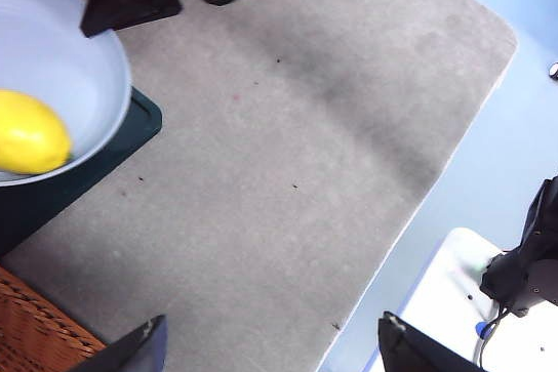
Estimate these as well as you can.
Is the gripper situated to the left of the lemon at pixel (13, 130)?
no
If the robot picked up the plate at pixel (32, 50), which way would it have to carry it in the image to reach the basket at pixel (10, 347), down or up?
down
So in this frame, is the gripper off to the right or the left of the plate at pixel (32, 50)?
right
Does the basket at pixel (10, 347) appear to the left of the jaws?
yes
